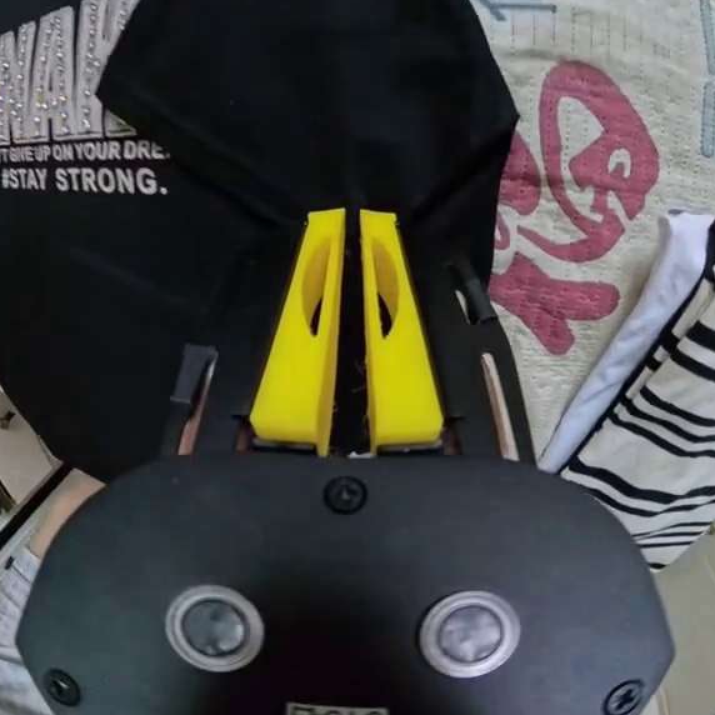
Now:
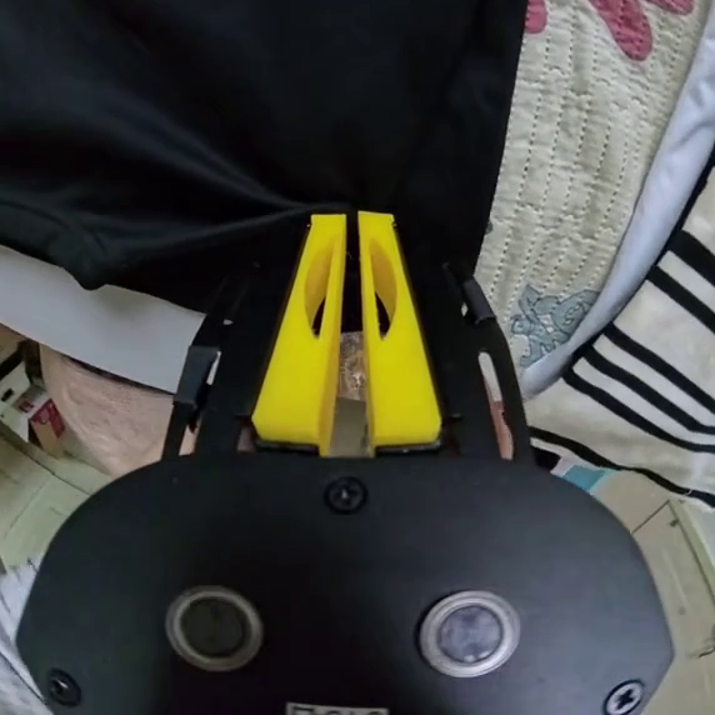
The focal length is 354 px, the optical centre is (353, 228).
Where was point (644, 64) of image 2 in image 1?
[565, 355]
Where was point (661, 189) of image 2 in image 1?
[570, 426]
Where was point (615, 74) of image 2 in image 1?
[540, 368]
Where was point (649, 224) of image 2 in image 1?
[560, 445]
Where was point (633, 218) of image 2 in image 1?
[550, 438]
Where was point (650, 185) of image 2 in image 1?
[562, 423]
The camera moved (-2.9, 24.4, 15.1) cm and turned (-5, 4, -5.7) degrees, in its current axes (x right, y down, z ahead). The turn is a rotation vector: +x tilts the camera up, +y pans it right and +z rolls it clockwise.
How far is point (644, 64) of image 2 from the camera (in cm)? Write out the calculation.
In image 1: (565, 355)
Lens distortion: too large to triangulate
Depth by eye ~ 19.2 cm
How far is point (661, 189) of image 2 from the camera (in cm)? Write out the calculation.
In image 1: (570, 426)
Lens distortion: too large to triangulate
Depth by eye ~ 20.3 cm
